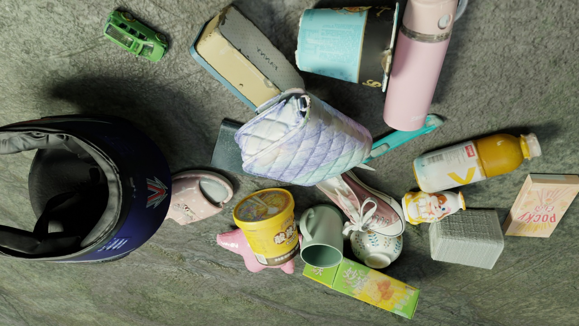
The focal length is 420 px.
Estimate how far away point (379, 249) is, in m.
0.865
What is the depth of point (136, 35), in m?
0.585
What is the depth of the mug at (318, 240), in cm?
82.9
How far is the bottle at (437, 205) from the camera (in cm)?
77.3
